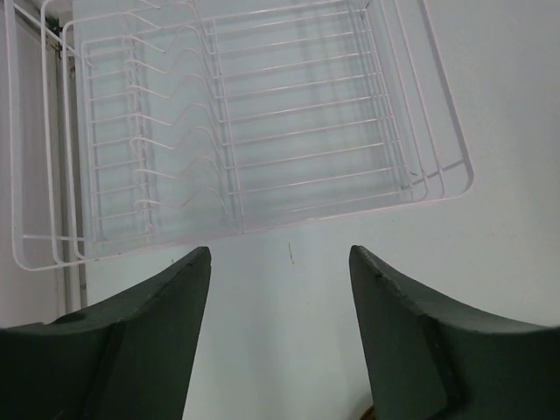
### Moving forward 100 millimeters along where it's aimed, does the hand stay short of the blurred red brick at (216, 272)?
not visible

